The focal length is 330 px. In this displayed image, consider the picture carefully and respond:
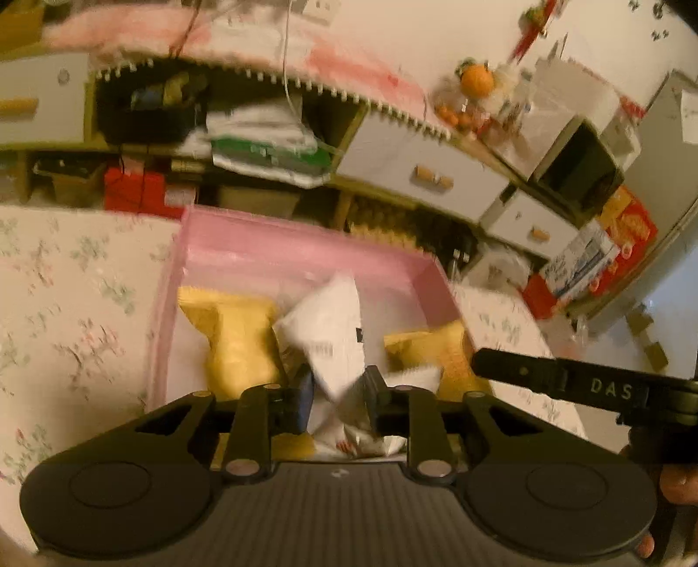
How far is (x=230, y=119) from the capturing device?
559 millimetres

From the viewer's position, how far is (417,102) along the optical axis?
0.610 metres

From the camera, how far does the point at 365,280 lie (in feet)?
1.117

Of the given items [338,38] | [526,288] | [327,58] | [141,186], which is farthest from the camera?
[526,288]

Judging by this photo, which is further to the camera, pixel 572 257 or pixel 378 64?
pixel 572 257

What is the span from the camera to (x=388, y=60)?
0.694 meters

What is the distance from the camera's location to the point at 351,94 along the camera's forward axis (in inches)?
21.09

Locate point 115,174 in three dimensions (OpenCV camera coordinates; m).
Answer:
(-0.485, -0.270, 0.546)

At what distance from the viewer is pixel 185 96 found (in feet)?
1.589

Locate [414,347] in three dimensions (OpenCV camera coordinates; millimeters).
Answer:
(63, 40, 262)

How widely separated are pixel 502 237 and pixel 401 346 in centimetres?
82.1

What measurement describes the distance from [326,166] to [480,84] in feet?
1.731

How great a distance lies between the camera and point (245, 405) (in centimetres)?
8.7

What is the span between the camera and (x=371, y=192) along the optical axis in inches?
29.63

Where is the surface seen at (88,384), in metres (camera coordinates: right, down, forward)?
(-0.163, 0.056, 0.160)

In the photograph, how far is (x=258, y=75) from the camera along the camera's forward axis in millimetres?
476

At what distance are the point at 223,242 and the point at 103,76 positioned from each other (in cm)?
48.7

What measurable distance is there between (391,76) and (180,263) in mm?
629

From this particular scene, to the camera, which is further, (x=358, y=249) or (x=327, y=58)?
(x=327, y=58)

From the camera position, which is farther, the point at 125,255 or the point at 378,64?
the point at 378,64

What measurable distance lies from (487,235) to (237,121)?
2.585 feet

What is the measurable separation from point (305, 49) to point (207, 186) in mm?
359

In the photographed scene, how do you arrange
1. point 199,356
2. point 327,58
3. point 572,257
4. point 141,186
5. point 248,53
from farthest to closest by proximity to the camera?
point 572,257 → point 141,186 → point 327,58 → point 248,53 → point 199,356
